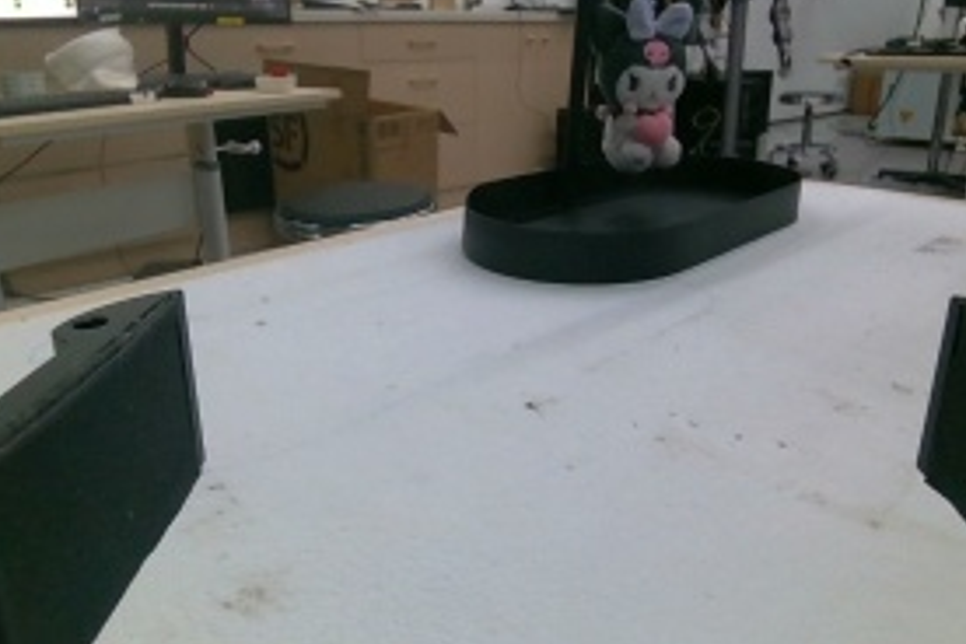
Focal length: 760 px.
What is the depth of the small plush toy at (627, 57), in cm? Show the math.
Physical size ≈ 6.1 cm
Endpoints: (596, 57), (684, 57)
Apparent size = 684 − 596 = 88 px
Distance from the camera = focal length × physical size / apparent size = 760 × 6.1 / 88 = 52.7 cm
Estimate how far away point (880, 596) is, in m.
0.189
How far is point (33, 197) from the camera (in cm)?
177.3
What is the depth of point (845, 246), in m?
0.486
